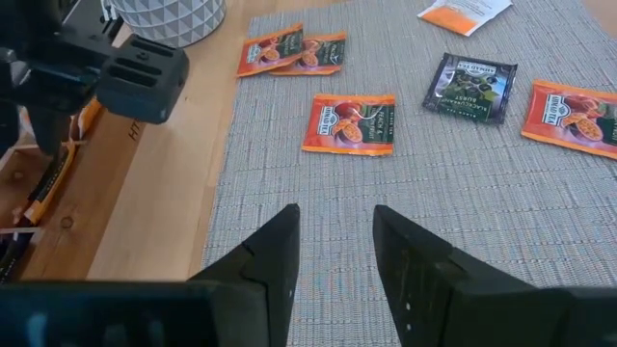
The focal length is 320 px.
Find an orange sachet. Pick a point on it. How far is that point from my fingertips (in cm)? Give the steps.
Where the fingertips would meet: pixel (338, 226), depth ~ 10.9 cm
Orange sachet: pixel (271, 51), depth ~ 35.3 cm
Forward = object depth - fingertip depth = 35.3 - 10.9 = 24.4 cm
Right of the fingertips ~ -5.2 cm
Down from the fingertips ~ -15.6 cm
Distance = sqrt(forward**2 + right**2 + down**2) = sqrt(24.4**2 + (-5.2)**2 + (-15.6)**2) = 29.4 cm
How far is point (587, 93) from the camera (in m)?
0.258
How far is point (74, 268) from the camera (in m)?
0.232
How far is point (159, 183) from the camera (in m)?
0.279
